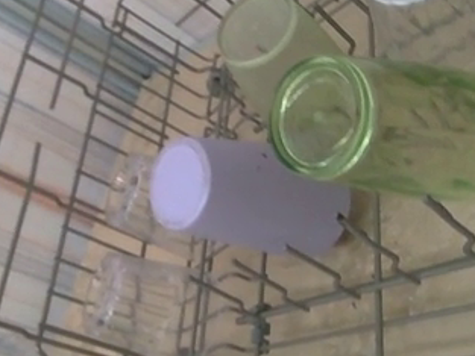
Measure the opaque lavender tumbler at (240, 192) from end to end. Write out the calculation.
True size ≈ 13.9 cm
Endpoints: (152, 174), (342, 213)
Apparent size = √((342 - 152)² + (213 - 174)²) = 194 px
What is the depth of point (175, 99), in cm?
83.8
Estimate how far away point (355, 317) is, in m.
0.427
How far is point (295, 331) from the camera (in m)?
0.470
